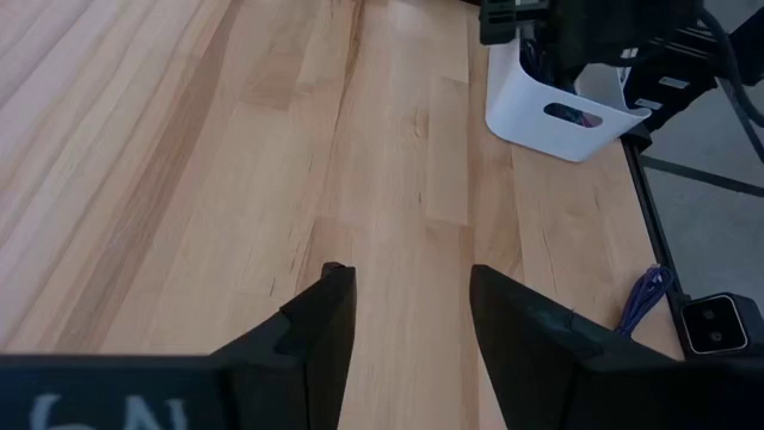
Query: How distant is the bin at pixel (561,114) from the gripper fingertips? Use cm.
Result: Approx. 34.8 cm.
